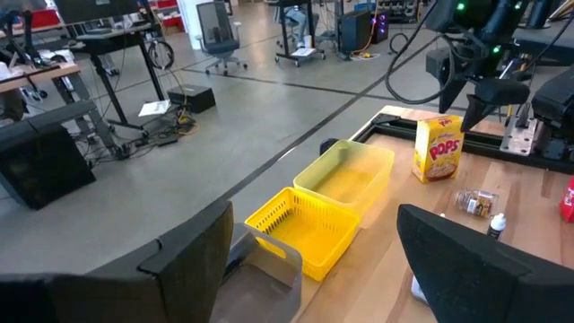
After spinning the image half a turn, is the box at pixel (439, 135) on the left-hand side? yes
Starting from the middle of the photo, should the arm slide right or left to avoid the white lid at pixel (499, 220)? left
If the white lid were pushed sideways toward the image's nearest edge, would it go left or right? right
